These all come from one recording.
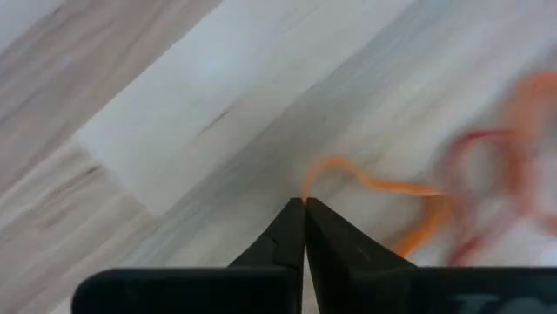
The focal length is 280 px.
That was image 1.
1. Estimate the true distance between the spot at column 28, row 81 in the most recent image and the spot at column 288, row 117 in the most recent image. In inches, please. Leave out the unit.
3.6
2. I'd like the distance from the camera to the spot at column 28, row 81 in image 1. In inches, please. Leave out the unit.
3.8
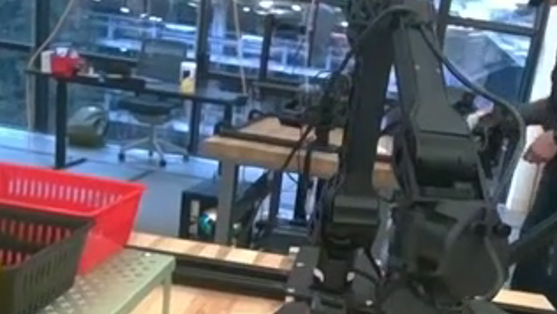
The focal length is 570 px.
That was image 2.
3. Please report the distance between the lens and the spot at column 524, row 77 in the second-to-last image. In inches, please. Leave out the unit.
4.4
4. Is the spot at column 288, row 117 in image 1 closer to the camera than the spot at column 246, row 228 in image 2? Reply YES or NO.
YES.
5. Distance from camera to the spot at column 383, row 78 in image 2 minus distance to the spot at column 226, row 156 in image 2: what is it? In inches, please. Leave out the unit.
-51.8
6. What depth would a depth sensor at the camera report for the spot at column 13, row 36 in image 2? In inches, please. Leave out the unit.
189.8
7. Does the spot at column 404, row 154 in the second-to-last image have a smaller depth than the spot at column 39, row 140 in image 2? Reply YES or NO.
YES.
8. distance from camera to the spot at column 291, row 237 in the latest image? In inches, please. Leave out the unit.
116.1
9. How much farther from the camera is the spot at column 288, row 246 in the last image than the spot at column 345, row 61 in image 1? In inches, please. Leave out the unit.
107.8
